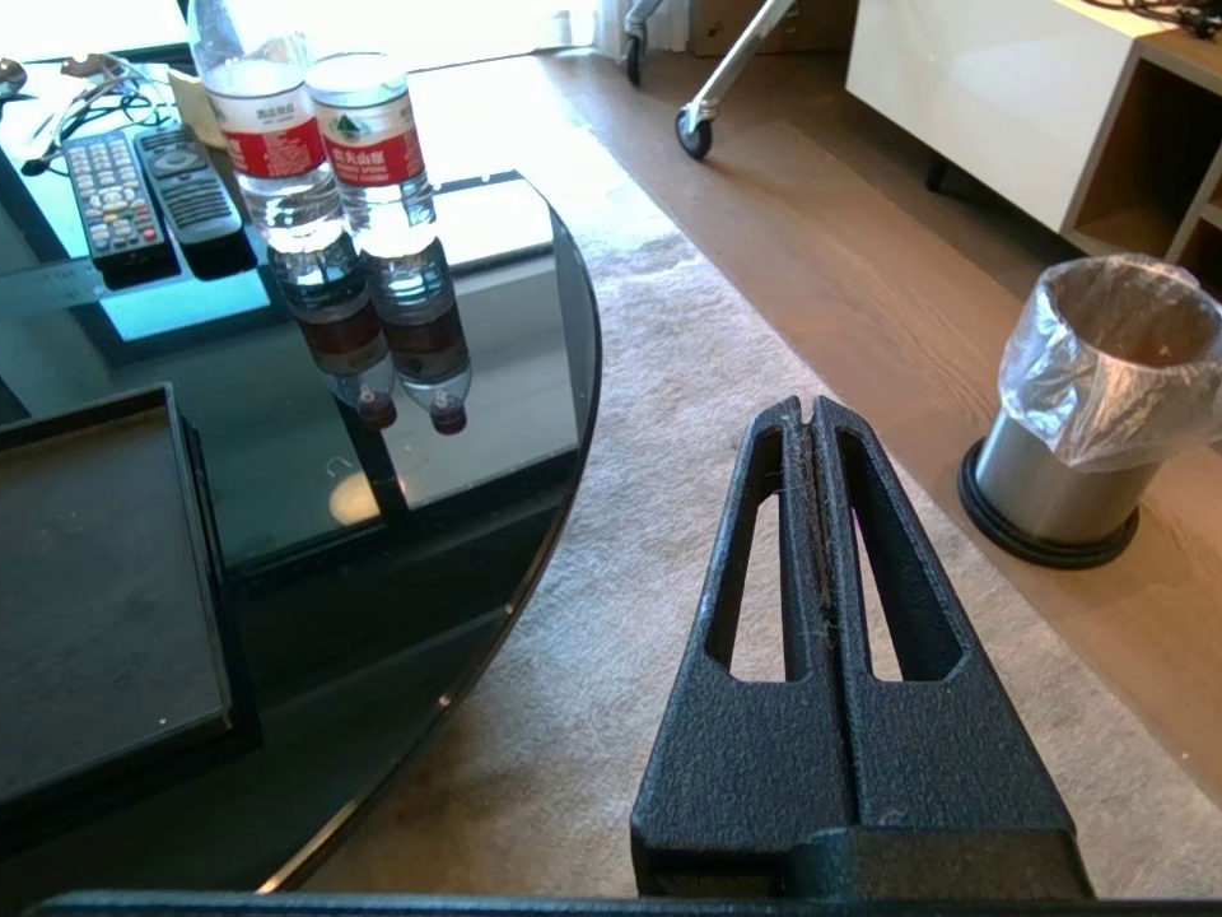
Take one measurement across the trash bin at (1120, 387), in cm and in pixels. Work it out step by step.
Actual span ≈ 36.6 cm
Endpoints: (976, 527), (1214, 298)
Apparent span = √((1214 − 976)² + (527 − 298)²) = 330 px
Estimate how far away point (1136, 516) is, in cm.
105.9
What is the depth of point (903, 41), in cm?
149.8
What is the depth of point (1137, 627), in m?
0.965
